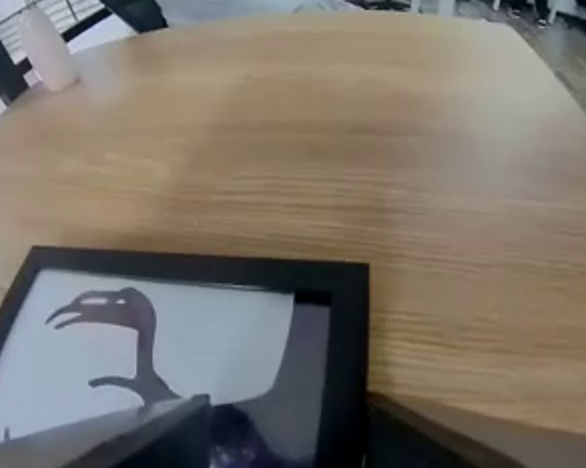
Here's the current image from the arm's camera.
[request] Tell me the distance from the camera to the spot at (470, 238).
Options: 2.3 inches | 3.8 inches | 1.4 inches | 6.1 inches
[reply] 6.1 inches
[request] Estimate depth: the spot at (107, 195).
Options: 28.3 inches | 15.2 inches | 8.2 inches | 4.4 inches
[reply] 8.2 inches
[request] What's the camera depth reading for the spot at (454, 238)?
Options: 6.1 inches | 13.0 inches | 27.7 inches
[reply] 6.1 inches
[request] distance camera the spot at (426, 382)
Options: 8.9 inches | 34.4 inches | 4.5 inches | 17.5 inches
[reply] 4.5 inches
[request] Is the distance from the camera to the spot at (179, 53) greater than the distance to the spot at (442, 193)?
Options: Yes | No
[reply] Yes
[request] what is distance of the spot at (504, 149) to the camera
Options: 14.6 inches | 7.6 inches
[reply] 7.6 inches
